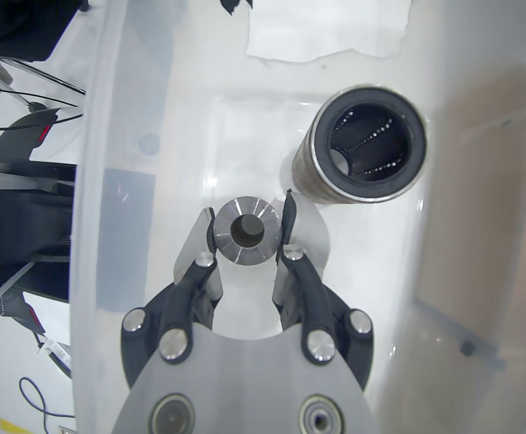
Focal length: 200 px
(1) Do you know how wide the small metal bushing is, in centimeters? Round it.
Solution: around 4 cm
(2) The linear bearing or the white paper scrap, which one's closer?
Solution: the linear bearing
